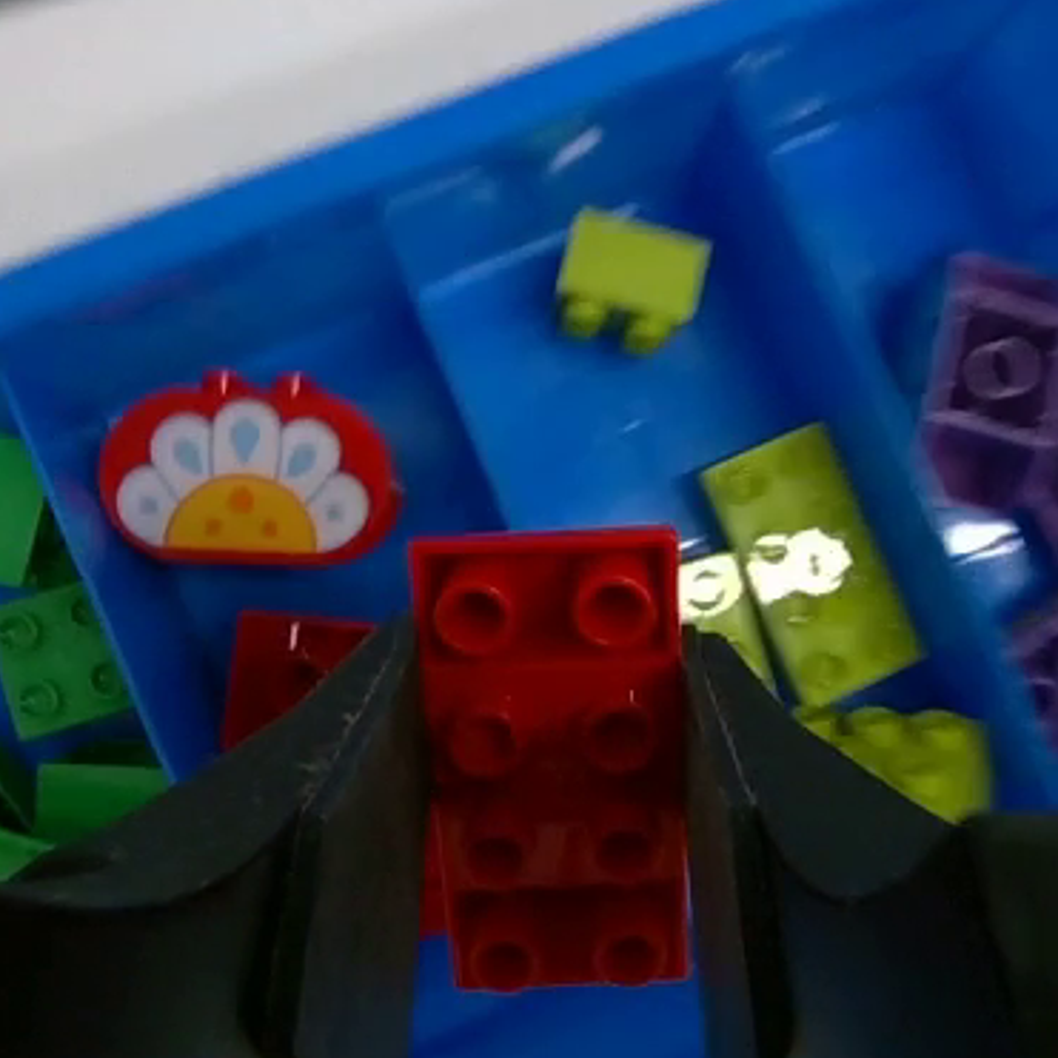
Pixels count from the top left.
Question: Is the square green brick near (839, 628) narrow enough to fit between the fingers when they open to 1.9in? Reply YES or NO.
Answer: YES

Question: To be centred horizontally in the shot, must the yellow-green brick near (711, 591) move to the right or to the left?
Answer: left

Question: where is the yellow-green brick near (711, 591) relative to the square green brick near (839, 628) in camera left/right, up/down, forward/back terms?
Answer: left by 1.2in, up by 0.4in, back by 0.1in

